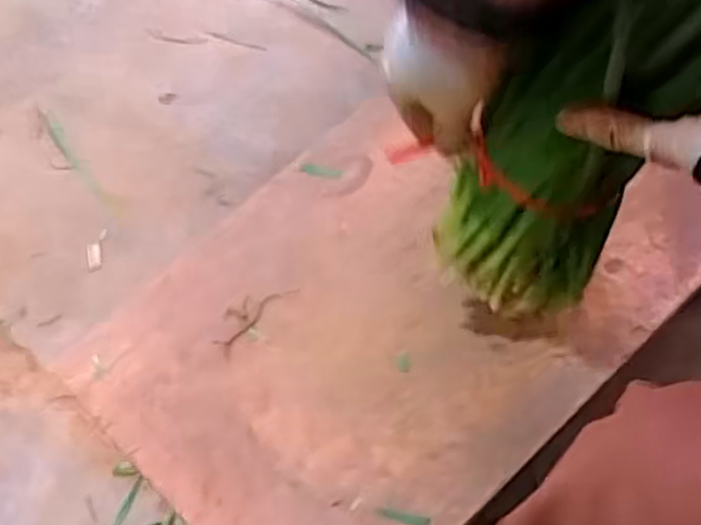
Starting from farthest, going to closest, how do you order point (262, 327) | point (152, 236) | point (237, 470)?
point (152, 236) → point (262, 327) → point (237, 470)

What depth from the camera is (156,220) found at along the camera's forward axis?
3.208 feet

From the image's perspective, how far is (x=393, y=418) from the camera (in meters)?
0.509

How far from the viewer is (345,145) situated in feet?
2.090

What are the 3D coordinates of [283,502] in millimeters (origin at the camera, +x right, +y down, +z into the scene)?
(-42, 152, 495)

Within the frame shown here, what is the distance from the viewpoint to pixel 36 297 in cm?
94.8

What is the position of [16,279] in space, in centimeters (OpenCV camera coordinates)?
(-39.0, 2.3, 96.8)

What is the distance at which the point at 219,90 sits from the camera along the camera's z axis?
106.8cm

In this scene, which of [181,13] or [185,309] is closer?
[185,309]

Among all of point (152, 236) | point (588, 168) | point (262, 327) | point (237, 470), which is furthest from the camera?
point (152, 236)

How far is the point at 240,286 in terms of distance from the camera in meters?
0.584

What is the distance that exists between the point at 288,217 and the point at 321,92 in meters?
0.463

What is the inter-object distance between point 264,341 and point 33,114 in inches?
26.67

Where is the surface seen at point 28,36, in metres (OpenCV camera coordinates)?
(-0.435, -0.303, 1.155)

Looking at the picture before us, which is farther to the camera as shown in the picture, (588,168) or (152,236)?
(152,236)

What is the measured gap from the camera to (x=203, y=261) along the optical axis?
601mm

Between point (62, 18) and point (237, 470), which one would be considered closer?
point (237, 470)

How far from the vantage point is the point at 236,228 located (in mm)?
608

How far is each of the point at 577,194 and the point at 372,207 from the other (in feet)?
0.652

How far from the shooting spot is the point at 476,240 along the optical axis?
1.538 feet

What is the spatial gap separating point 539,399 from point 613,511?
15.6 cm

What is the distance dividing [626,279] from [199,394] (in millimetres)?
301

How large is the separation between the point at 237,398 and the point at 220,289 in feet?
0.290
